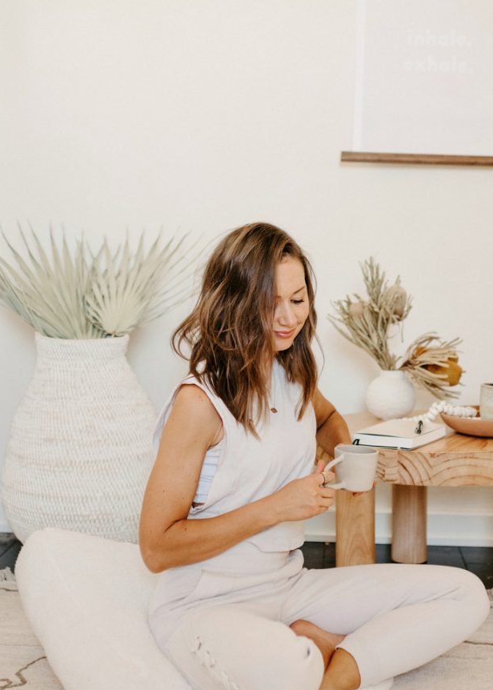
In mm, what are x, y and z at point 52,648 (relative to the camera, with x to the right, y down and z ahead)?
(-387, 607, 1730)

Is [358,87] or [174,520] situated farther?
[358,87]

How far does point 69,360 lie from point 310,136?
1053 millimetres

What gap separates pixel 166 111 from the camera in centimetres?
281

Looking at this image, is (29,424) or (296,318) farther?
(29,424)

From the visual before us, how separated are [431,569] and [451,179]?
1.40 meters

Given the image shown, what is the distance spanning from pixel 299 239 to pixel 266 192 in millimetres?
188

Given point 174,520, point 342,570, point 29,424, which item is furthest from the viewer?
point 29,424

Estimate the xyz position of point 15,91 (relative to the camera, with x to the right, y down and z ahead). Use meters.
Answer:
(-0.75, -0.82, 2.82)

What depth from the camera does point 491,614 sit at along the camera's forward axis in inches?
87.5

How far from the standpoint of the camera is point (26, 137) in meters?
2.84

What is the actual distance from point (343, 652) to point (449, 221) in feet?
5.09

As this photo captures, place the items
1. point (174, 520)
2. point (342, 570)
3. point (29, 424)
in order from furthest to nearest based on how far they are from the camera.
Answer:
point (29, 424), point (342, 570), point (174, 520)

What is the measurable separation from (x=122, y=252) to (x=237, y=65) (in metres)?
0.71

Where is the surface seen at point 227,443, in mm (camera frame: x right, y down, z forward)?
(-36, 190, 1677)

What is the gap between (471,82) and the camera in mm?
2725

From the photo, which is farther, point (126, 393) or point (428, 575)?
point (126, 393)

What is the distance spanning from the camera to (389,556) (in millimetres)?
2742

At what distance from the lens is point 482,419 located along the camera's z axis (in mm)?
2332

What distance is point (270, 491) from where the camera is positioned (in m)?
1.74

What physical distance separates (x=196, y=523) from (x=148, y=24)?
180 centimetres

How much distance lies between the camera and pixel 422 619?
174 cm

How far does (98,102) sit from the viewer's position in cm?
281
